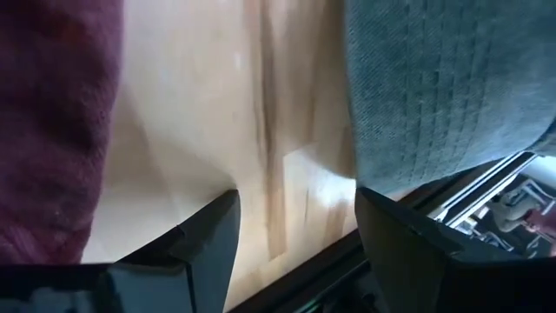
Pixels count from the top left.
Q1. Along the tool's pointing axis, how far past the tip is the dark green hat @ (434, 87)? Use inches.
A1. 0.4in.

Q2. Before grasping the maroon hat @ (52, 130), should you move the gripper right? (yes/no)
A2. No.

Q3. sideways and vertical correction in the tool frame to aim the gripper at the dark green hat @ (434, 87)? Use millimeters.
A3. 48mm right; 42mm up.

